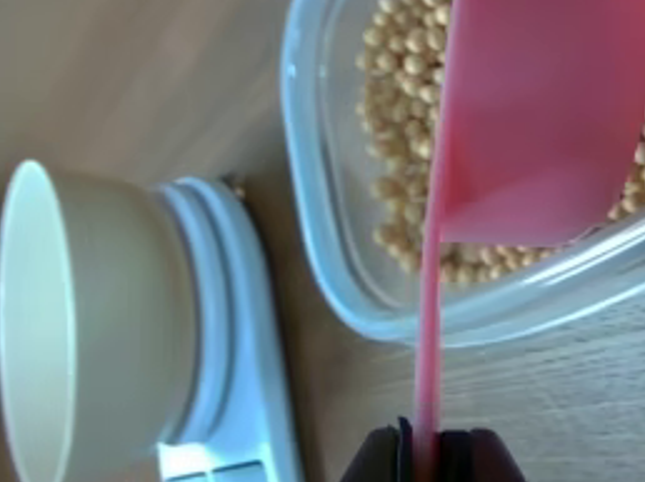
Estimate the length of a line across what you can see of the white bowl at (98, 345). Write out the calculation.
Physical size ≈ 13.5 cm
Opposite edges: (96, 178), (96, 475)
Size in pixels = 475 − 178 = 297 px
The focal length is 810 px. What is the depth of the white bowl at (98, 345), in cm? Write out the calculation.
Distance from the camera = focal length × physical size / size in pixels = 810 × 13.5 / 297 = 36.8 cm
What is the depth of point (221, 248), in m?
0.406
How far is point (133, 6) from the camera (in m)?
0.605
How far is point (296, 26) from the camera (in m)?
0.241
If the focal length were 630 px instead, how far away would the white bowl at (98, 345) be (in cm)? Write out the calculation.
Distance from the camera = focal length × physical size / size in pixels = 630 × 13.5 / 297 = 28.6 cm
